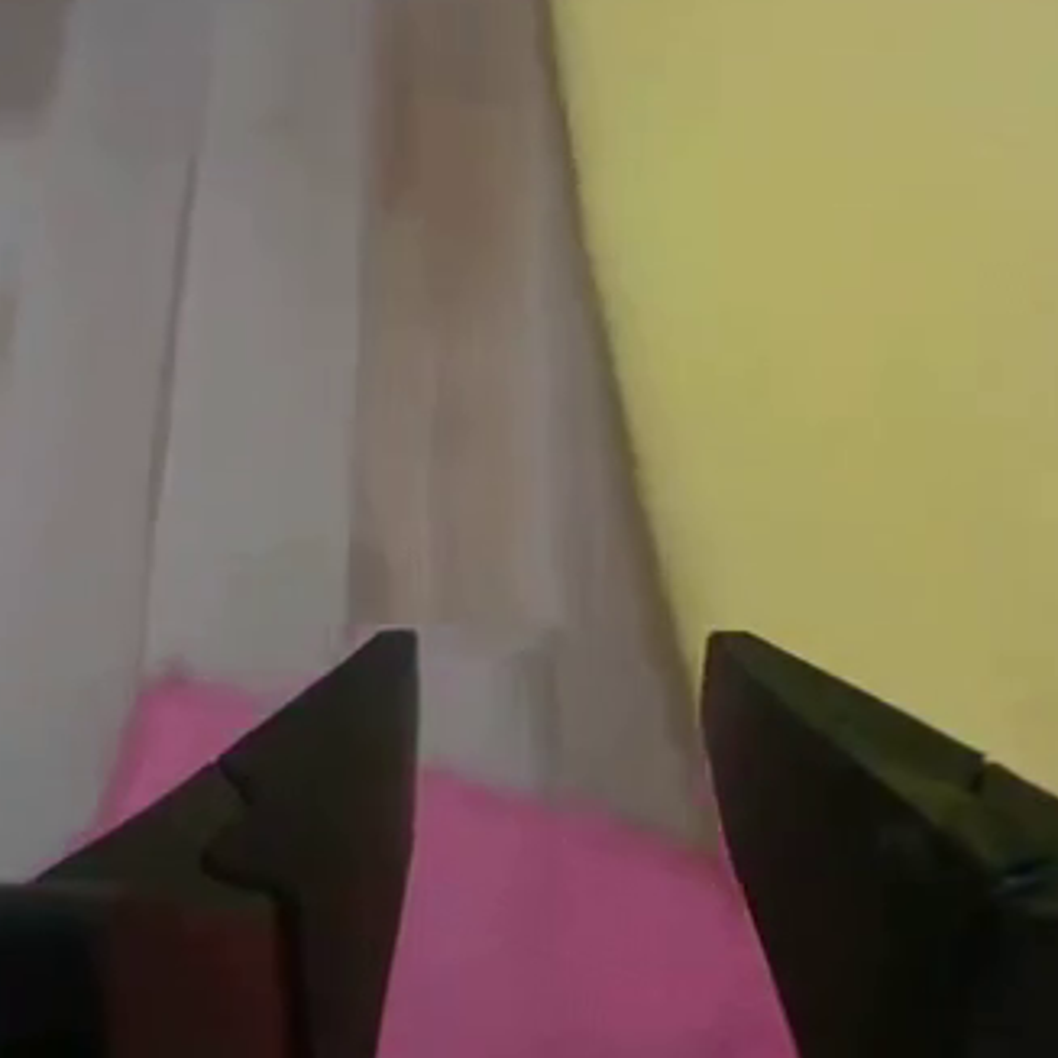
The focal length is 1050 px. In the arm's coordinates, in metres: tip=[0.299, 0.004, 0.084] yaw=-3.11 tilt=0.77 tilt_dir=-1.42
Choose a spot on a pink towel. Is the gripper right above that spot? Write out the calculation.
Pink towel: at (577, 956)
Going straight down, the gripper lands at: (578, 791)
Gap right in the picture ~ -0.001 m
Gap up in the picture ~ -0.029 m
Picture right, in the arm's axes = (cos(yaw), sin(yaw)) = (cos(-3.11), sin(-3.11)) = (-1.000, -0.032)
Picture up, in the arm's axes = (-sin(yaw), cos(yaw)) = (0.032, -1.000)
Move = gap right * picture right + gap up * picture up = -0.001 * (-1.000, -0.032) + (-0.029) * (0.032, -1.000) = (0.000, 0.029) m
New position = tip + move = (0.299, 0.004) + (0.000, 0.029) = (0.299, 0.033) m
Length of the move = sqrt(0.000**2 + 0.029**2) = 0.029 m
Lined up (within 0.02 m)? 0.029 >= 0.02, so no
